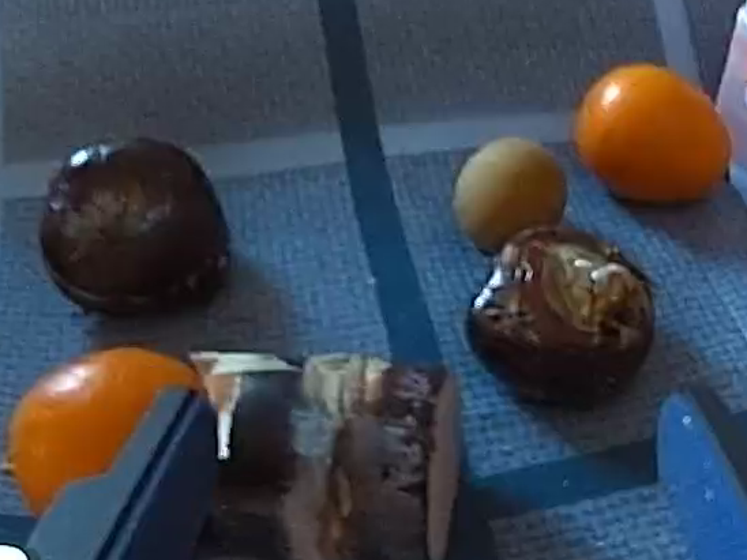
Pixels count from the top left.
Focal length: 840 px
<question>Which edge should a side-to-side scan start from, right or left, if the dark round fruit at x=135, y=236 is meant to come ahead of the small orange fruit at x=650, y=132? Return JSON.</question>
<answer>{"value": "left"}</answer>
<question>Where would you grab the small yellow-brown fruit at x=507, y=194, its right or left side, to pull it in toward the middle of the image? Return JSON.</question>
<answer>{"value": "left"}</answer>
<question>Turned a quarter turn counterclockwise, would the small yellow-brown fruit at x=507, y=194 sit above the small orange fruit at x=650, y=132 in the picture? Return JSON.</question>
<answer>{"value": "no"}</answer>
